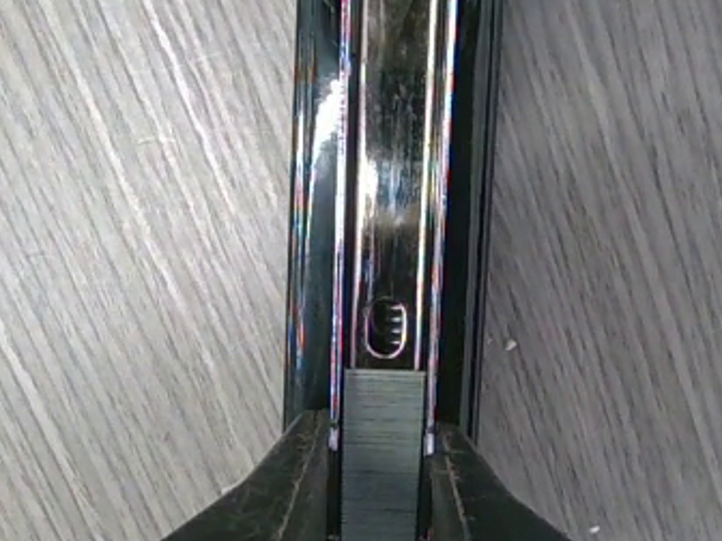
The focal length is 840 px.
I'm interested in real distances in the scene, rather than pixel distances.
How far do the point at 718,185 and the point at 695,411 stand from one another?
0.136 feet

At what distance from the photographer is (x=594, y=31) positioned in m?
0.142

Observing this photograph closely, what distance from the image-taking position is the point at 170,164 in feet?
0.505

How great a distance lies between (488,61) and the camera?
137 mm

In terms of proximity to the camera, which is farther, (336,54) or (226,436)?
(226,436)

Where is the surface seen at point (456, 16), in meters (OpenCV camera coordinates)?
(0.014, -0.037, 0.127)

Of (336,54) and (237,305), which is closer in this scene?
(336,54)

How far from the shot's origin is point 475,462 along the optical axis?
0.119 metres

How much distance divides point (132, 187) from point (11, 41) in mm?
32

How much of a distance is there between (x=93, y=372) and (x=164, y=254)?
0.028 m

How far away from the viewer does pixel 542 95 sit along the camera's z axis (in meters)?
0.145

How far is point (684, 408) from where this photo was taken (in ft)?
0.499

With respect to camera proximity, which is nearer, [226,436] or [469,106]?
[469,106]

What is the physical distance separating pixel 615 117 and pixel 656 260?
0.086 feet

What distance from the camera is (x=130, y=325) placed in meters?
0.160

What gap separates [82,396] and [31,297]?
0.021m

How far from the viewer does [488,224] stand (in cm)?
13.6

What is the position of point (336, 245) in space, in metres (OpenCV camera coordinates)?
(-0.004, -0.004, 0.130)

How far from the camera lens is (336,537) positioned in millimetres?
132

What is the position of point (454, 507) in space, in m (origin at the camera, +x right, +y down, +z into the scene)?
(0.011, 0.028, 0.098)

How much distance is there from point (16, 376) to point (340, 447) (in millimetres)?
72
